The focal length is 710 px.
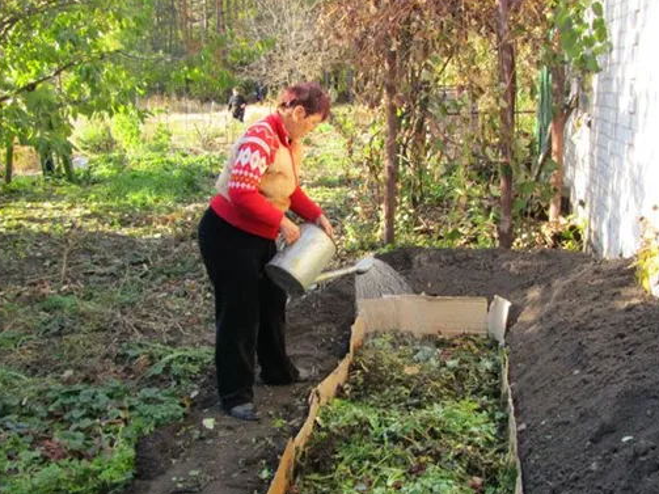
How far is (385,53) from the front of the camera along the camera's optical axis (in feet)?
22.1

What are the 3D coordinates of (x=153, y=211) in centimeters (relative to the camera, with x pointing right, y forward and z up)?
(-242, 991, 49)

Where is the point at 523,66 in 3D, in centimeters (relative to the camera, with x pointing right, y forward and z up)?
(198, 716, 184)

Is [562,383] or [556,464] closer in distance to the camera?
[556,464]

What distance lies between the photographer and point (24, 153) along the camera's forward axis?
49.6ft

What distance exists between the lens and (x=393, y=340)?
496cm

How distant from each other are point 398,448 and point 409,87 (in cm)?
430

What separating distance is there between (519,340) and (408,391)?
78 cm

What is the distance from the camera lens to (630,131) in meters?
4.74

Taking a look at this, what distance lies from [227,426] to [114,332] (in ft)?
6.26

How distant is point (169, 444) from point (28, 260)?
457 centimetres

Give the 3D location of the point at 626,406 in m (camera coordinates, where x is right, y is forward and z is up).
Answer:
(1.18, 2.75, -0.63)

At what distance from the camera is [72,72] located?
7340mm

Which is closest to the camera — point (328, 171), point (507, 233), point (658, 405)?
point (658, 405)

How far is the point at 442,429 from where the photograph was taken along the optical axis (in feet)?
12.0

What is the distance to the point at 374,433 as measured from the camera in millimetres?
3605

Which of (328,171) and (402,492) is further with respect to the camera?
(328,171)

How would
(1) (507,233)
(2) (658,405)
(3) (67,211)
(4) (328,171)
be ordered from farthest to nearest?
1. (4) (328,171)
2. (3) (67,211)
3. (1) (507,233)
4. (2) (658,405)

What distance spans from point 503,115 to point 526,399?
333 cm

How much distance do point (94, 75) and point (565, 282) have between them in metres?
4.29

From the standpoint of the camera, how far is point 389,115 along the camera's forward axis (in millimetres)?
6950

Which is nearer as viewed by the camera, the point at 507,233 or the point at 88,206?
the point at 507,233

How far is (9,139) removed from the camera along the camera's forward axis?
6910 mm
